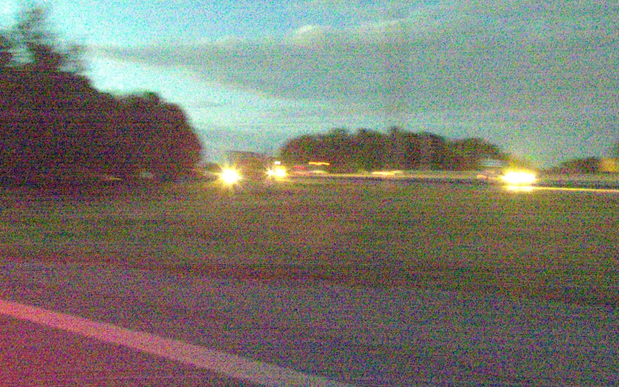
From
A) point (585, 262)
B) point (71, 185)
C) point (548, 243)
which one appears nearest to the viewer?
point (585, 262)

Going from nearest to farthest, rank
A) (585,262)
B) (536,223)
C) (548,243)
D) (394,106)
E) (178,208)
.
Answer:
1. (585,262)
2. (548,243)
3. (536,223)
4. (178,208)
5. (394,106)

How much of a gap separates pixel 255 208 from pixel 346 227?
5465 mm

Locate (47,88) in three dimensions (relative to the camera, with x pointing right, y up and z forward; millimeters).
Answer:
(-10427, 4047, 19698)

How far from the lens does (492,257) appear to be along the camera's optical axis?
7.62m

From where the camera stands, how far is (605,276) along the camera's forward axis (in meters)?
6.35

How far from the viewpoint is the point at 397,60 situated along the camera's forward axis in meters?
30.3

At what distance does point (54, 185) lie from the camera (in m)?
20.4

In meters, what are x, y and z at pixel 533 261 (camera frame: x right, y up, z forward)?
(2.79, -0.83, 7.29)

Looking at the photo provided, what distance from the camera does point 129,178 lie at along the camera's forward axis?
28.4 m

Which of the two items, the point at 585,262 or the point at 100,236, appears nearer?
the point at 585,262

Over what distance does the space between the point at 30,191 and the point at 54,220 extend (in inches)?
263

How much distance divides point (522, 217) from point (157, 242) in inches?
359

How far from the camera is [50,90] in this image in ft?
65.4

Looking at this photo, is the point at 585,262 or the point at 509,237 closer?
the point at 585,262

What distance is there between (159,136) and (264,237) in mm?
27216

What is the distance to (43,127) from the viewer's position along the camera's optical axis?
19.9m

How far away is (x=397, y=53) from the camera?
3029 centimetres

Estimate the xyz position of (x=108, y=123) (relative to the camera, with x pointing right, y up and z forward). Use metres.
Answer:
(-9.50, 3.18, 23.85)

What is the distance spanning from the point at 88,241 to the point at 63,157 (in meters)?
12.1

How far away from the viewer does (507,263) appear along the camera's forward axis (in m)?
7.25

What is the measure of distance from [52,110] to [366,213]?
1297 cm
